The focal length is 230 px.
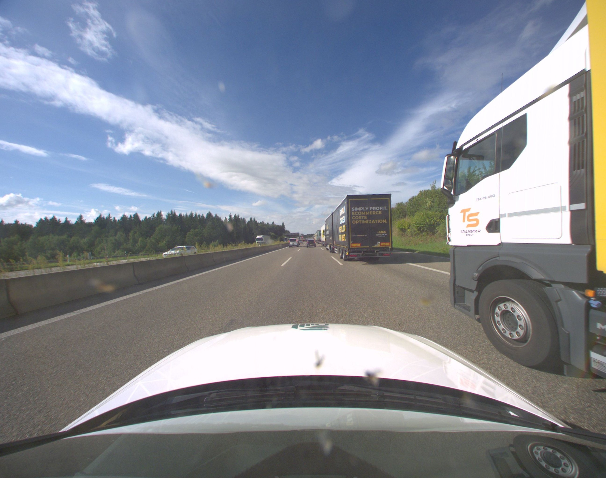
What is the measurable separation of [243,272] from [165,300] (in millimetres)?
5047

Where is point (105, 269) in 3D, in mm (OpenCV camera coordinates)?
(-6642, 1033, 7464)

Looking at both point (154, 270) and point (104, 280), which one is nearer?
point (104, 280)

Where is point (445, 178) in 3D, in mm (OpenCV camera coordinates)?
(2262, -962, 3724)

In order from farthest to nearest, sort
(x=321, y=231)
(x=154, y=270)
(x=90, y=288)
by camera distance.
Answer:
1. (x=321, y=231)
2. (x=154, y=270)
3. (x=90, y=288)

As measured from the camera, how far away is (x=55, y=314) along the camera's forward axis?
511cm

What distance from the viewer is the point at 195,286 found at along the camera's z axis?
26.3 feet

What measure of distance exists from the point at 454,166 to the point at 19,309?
9396 millimetres

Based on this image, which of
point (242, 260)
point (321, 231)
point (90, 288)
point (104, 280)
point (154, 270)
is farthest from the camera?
point (321, 231)

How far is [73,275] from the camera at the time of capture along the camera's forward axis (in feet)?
21.2

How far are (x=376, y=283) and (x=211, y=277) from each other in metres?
6.90

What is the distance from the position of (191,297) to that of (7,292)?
3.67m

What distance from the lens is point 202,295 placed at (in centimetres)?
646

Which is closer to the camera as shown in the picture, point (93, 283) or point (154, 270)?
point (93, 283)

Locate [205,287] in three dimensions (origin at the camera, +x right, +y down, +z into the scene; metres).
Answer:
(-3.45, 1.65, 7.64)

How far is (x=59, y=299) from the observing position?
232 inches

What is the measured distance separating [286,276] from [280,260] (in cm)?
727

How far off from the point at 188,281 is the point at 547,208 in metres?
9.99

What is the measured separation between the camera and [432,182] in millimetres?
5539

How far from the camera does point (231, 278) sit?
30.9ft

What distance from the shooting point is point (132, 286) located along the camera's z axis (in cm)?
805

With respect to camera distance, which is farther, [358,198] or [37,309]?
[358,198]

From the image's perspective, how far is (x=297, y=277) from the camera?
9211mm
